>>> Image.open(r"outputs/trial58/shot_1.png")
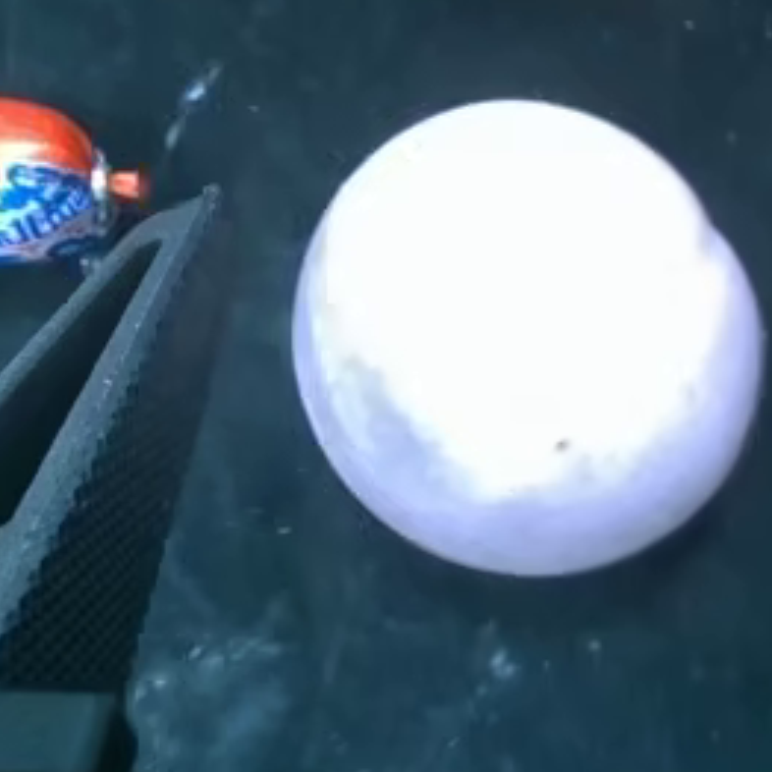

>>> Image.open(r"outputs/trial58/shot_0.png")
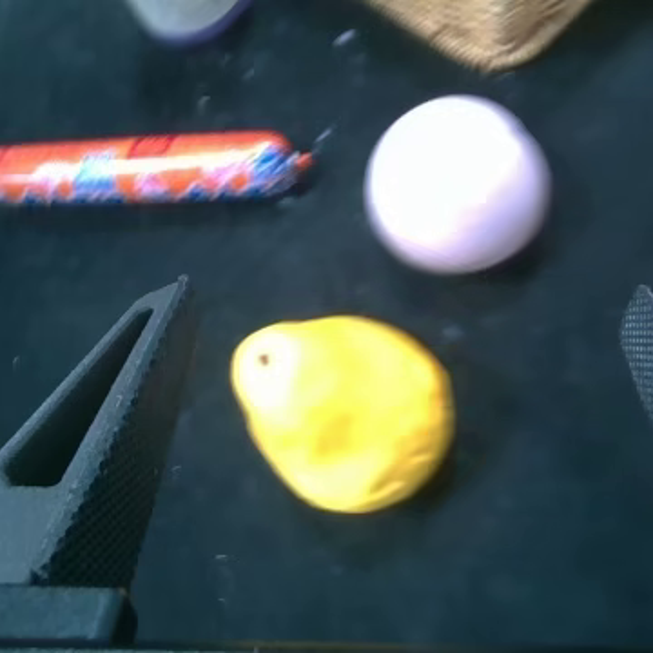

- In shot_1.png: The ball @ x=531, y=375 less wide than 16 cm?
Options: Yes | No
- Yes
